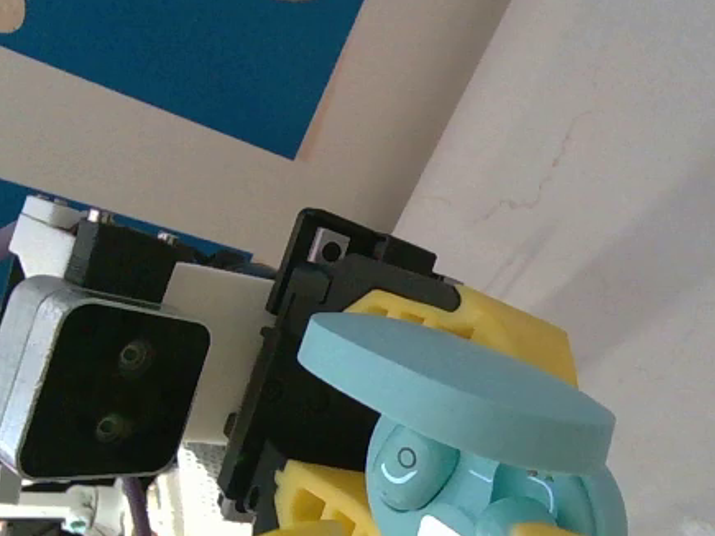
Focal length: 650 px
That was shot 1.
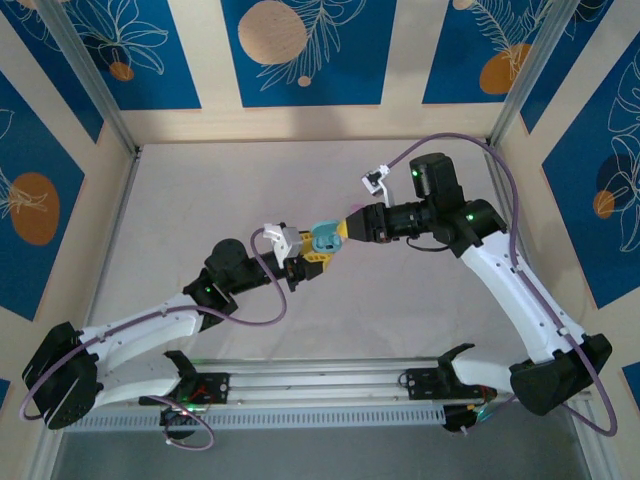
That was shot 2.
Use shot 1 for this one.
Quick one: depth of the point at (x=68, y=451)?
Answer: 14.7 cm
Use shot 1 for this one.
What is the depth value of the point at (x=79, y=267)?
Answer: 15.7 cm
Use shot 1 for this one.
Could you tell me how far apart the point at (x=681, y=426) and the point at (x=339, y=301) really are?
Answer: 31.8 cm
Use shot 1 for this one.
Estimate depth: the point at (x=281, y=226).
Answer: 78.8 cm
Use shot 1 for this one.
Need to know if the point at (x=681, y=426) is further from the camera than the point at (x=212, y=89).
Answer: No
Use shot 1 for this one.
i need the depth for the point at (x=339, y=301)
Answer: 17.2 cm
